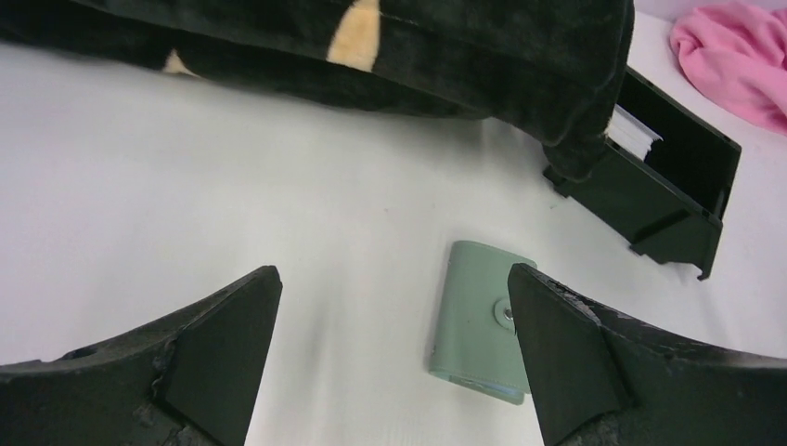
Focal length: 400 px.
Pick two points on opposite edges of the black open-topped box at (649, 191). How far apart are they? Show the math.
Physical span ≈ 13.0 cm
Opposite edges: (620, 233), (701, 119)
Apparent span = √((701 − 620)² + (233 − 119)²) = 140 px
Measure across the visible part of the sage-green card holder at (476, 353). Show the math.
Physical span ≈ 11.4 cm
Opposite edges: (477, 390), (502, 251)
Apparent span = √((502 − 477)² + (390 − 251)²) = 141 px
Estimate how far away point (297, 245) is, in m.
0.298
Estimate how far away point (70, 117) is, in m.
0.292
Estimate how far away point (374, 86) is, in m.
0.311
